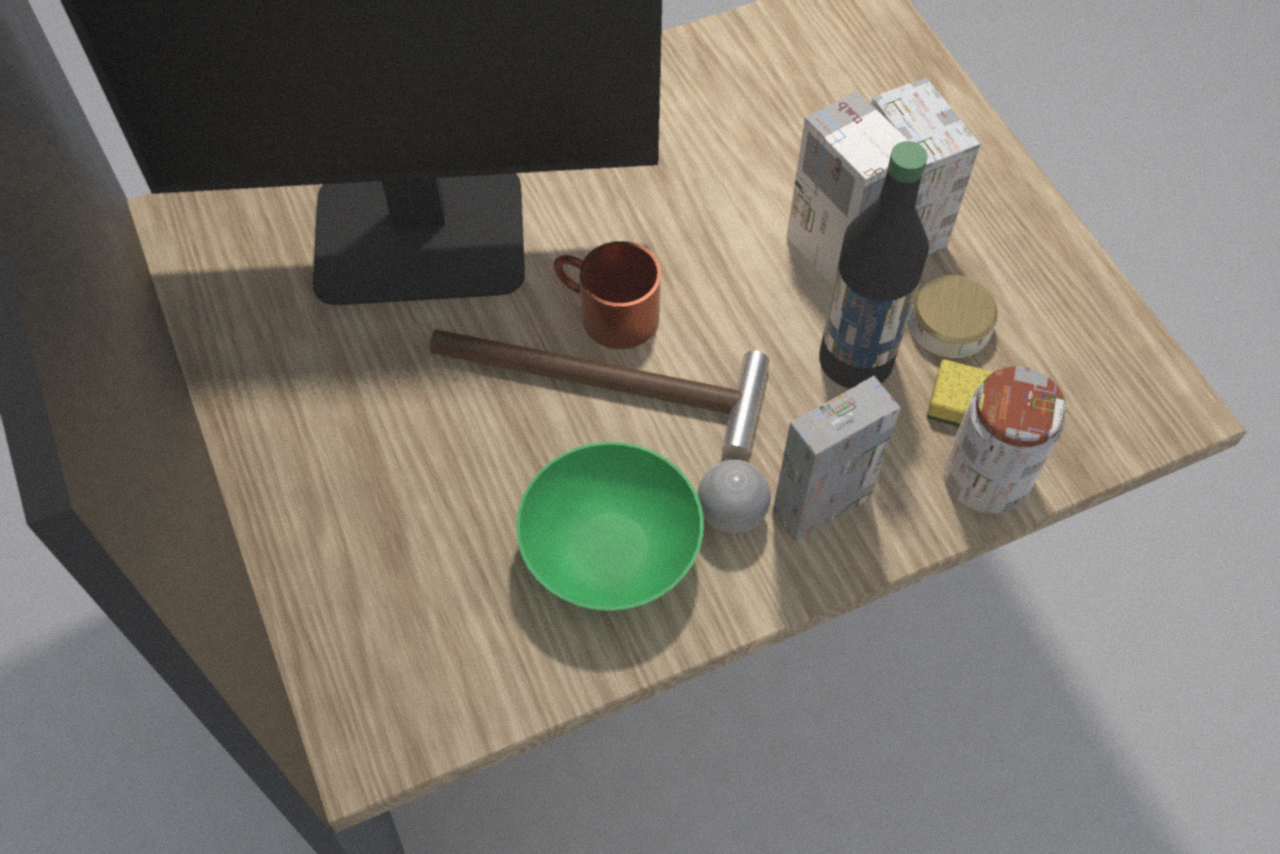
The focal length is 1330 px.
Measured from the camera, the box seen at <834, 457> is 1.1 m away.
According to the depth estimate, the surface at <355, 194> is 1.4 m from the camera.
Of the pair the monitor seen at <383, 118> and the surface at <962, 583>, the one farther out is the surface at <962, 583>.
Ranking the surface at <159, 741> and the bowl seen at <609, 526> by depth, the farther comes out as the surface at <159, 741>.
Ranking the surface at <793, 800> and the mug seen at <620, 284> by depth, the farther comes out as the surface at <793, 800>.
